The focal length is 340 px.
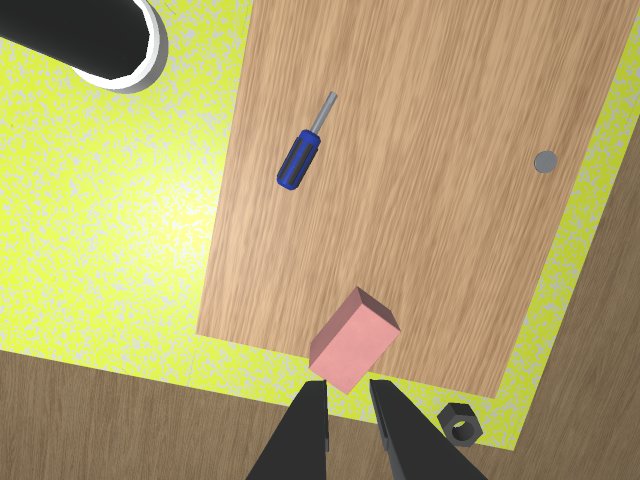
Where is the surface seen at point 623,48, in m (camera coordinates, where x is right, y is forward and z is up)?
(0.280, 0.310, 0.176)

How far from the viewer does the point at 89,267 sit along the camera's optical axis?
1.163 feet

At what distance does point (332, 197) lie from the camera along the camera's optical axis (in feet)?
1.108

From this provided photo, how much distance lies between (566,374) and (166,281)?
134.4 cm

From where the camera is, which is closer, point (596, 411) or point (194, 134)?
point (194, 134)

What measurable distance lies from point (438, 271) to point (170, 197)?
285 millimetres

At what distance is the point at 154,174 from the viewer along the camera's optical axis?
33.6 cm

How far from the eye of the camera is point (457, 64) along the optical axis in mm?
314

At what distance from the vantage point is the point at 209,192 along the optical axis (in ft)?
1.112

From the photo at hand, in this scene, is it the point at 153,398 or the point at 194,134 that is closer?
the point at 194,134

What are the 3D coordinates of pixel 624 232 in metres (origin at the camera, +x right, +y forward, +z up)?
(0.955, 1.056, 0.024)

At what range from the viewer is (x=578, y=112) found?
321 mm

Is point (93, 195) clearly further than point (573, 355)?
No

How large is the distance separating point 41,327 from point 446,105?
1.582 feet

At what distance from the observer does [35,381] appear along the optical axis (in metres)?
1.169

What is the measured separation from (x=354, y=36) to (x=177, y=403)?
1.273m

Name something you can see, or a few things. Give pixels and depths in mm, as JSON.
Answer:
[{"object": "block", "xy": [352, 340], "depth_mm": 311}, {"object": "nut", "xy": [462, 431], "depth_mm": 379}, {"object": "coin", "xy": [545, 162], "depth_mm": 328}, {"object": "screwdriver", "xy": [303, 150], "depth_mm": 308}]

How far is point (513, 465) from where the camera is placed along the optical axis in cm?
121.8
